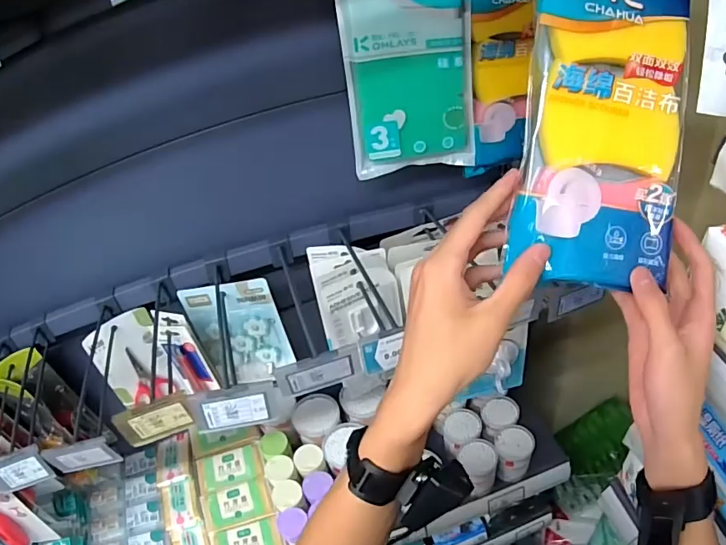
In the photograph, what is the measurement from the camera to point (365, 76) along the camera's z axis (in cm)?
52.3

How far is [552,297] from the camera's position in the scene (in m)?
0.510

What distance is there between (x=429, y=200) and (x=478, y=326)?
0.360 metres

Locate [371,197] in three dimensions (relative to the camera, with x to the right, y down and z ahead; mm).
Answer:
(10, -95, 653)

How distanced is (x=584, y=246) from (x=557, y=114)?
0.319 feet

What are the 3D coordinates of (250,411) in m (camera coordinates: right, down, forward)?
(-0.107, 0.124, 0.457)

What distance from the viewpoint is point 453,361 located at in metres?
0.333

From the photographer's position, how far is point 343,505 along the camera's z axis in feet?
1.219

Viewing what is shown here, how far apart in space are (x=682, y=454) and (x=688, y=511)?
46 mm

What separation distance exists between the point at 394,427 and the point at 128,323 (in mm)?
434

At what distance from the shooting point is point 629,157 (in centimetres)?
32.9

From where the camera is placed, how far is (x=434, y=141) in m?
0.569

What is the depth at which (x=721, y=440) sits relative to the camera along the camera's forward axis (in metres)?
0.400

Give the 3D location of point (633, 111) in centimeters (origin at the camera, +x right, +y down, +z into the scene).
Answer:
(18.7, -12.2, 32.2)

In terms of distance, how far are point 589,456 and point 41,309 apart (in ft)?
3.693

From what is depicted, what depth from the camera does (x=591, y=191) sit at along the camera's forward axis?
13.11 inches

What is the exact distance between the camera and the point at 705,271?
328mm

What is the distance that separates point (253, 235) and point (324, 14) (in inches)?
10.83
